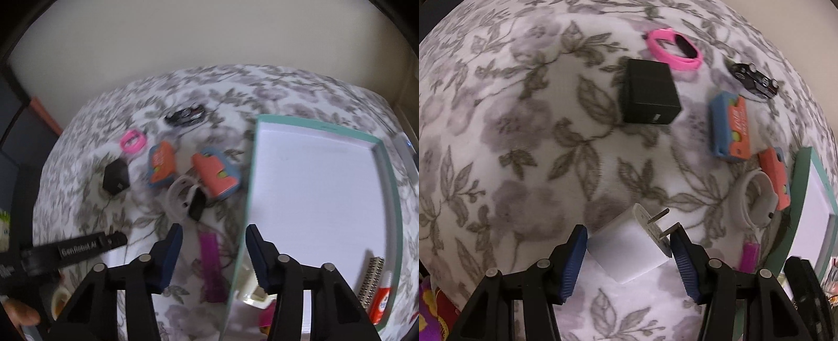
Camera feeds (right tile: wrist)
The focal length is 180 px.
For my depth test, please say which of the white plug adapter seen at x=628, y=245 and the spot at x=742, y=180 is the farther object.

My answer is the spot at x=742, y=180.

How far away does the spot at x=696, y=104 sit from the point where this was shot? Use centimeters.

Looks like 16.5 cm.

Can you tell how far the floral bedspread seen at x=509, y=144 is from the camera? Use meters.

Roughly 0.131 m.

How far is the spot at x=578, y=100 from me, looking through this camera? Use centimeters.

Roughly 14.7 cm from the viewpoint.

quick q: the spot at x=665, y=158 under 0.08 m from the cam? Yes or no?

No.

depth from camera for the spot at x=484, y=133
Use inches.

About 5.1 in.

